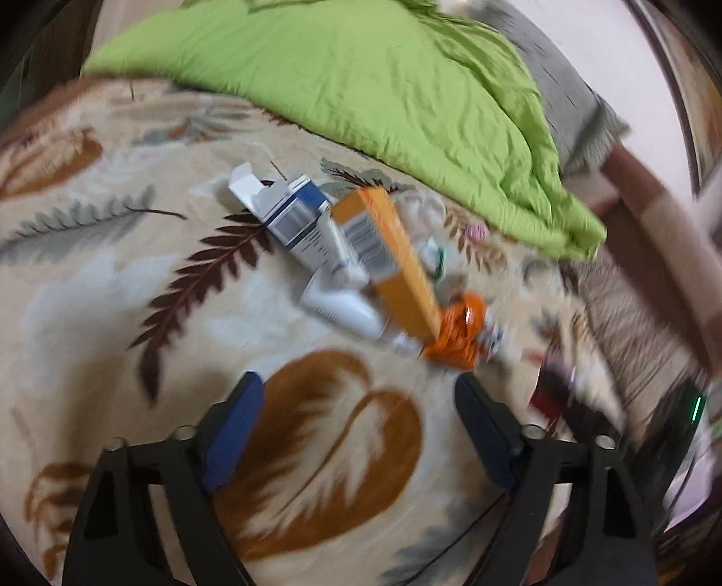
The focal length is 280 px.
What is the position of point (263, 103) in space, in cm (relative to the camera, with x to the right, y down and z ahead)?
(-14.3, -29.6, 32.0)

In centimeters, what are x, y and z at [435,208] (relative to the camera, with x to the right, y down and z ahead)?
(5.7, -6.8, 19.4)

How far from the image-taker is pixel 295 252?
0.204m

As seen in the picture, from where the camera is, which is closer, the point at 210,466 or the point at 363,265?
the point at 210,466

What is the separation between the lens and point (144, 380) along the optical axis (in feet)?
0.359

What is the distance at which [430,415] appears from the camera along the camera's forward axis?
0.617 ft

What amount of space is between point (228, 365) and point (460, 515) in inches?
7.42

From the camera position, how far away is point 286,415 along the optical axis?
143 millimetres

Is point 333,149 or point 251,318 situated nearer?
point 251,318

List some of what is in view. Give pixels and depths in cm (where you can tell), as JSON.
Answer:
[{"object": "crumpled orange wrapper", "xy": [456, 328], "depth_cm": 20.4}, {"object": "white tube", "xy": [342, 310], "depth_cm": 18.7}, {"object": "blue-and-white carton", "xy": [293, 216], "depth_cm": 18.8}, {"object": "leaf-patterned blanket", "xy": [113, 293]}, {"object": "long orange box", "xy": [387, 252], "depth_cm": 16.1}]

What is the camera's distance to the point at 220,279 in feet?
0.556

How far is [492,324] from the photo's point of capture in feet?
0.693

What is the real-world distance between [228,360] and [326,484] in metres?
0.089

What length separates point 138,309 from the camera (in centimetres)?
12.6

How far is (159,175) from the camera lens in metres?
0.171

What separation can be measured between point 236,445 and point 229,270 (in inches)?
5.09

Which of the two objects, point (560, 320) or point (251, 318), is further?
point (560, 320)

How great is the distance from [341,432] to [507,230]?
525 mm
